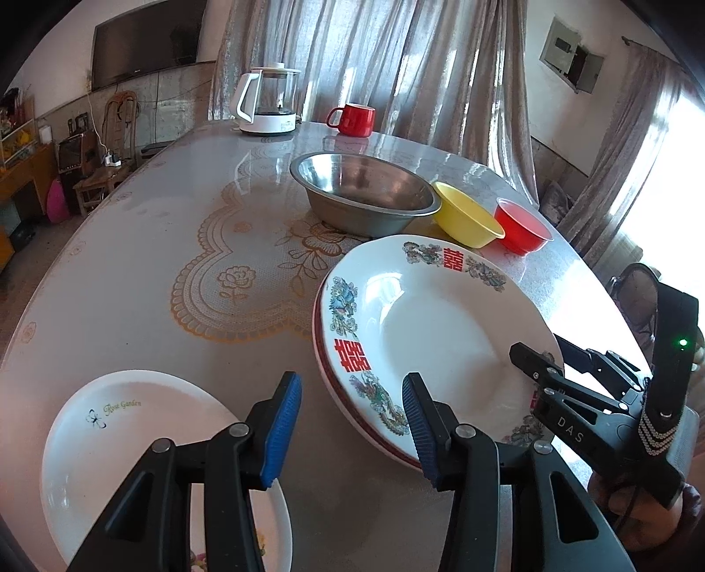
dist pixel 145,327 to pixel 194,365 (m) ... 0.056
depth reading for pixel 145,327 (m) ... 0.159
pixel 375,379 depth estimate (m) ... 0.142
